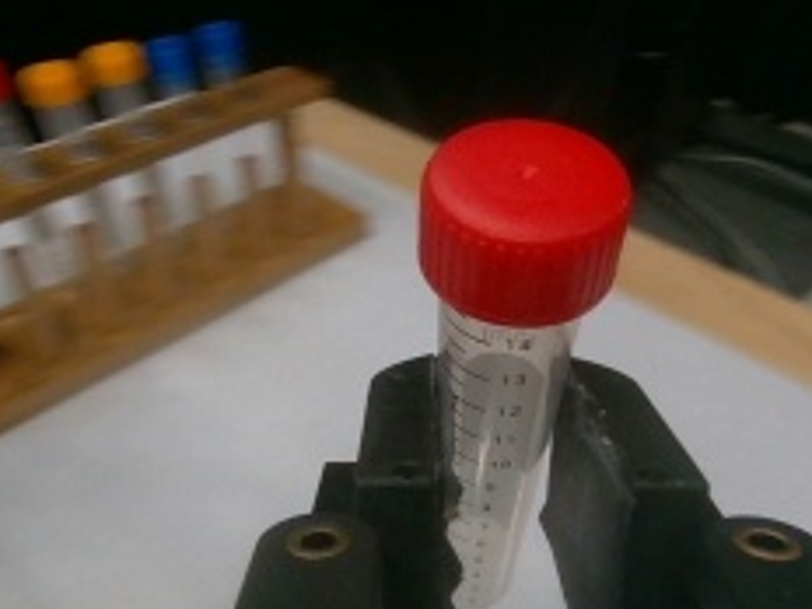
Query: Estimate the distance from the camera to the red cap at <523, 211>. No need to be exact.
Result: Close to 6 cm.
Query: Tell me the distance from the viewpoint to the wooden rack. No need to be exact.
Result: About 35 cm from the camera.
